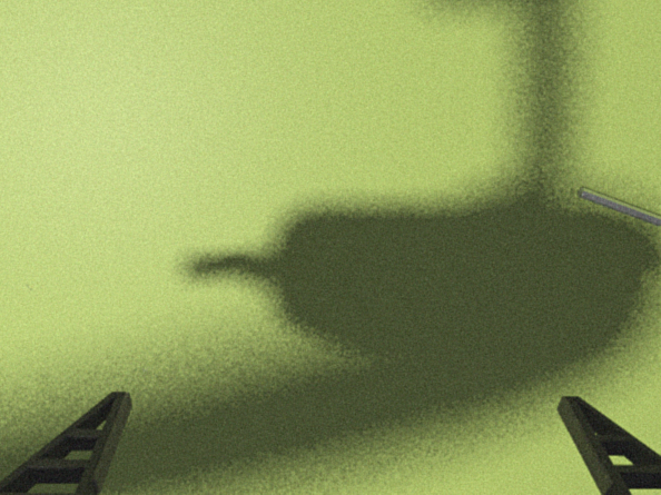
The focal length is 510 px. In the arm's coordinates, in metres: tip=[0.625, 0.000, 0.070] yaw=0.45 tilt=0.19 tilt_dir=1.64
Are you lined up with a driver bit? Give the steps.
Driver bit: at (619, 206)
Spot straight below the gripper: (316, 271)
Offset right in the image ≈ 0.104 m
Offset up in the image ≈ 0.024 m
Image right, in the arm's axes = (cos(yaw), sin(yaw)) = (cos(0.45), sin(0.45)) = (0.900, 0.435)
Image up, in the arm's axes = (-sin(yaw), cos(yaw)) = (-0.435, 0.900)
Move = offset right · image right + offset up · image up = 0.104 · (0.900, 0.435) + 0.024 · (-0.435, 0.900) = (0.083, 0.067) m
Target = tip + move = (0.625, 0.000) + (0.083, 0.067) = (0.708, 0.067) m
Length of the move = √(0.083² + 0.067²) = 0.107 m
Lined up (within 0.02 m)? 0.107 ≥ 0.02, so no
